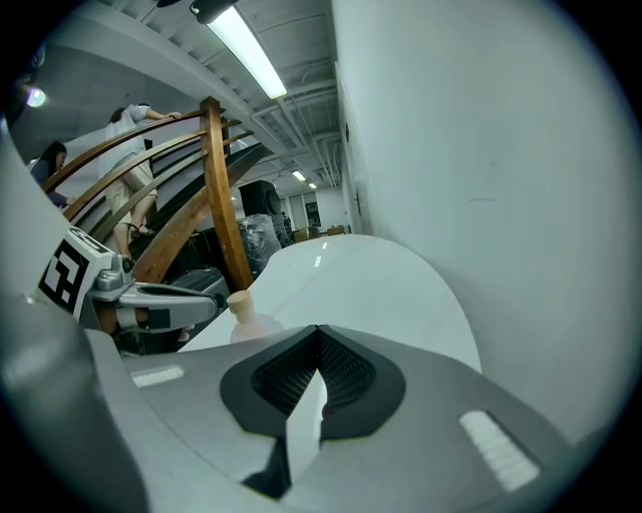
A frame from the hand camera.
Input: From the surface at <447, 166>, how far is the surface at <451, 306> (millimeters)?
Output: 249 mm
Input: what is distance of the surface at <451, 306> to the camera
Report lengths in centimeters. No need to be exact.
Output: 20 cm
